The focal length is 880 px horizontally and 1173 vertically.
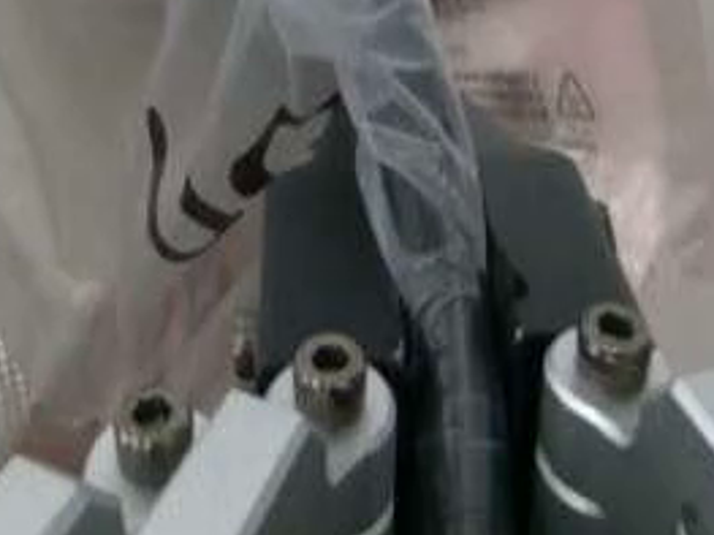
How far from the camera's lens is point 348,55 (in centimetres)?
11.0

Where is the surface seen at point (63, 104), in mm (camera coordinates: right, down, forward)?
(-63, -26, 184)

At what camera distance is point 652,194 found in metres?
0.350

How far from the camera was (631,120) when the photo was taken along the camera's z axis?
346 mm

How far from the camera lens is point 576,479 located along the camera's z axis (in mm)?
91

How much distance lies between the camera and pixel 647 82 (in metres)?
0.332

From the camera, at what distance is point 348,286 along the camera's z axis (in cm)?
10.0

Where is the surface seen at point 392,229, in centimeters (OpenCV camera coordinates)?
(0.4, -0.4, 10.5)

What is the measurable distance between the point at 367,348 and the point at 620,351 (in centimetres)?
2.5

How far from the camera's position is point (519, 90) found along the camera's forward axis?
0.379 m

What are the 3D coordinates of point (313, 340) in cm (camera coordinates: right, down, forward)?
(-0.5, 0.5, 9.0)

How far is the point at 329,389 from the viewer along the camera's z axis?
86mm

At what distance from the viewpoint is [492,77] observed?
38.3 cm

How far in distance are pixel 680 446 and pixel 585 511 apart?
0.043 feet
